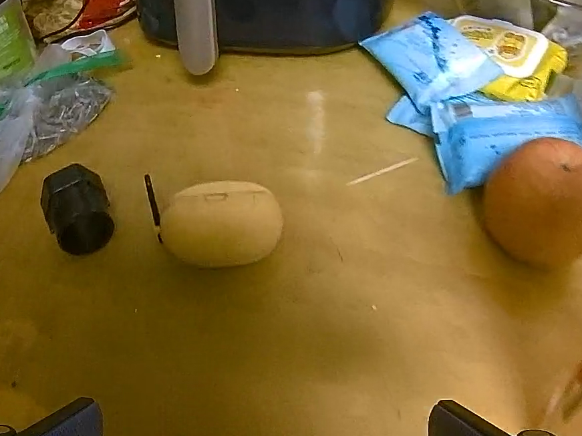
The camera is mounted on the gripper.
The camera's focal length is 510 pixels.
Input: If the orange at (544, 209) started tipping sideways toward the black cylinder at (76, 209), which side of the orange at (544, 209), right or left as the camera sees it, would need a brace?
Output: Left
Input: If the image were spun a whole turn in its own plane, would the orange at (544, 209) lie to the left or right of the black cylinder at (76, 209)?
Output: Right
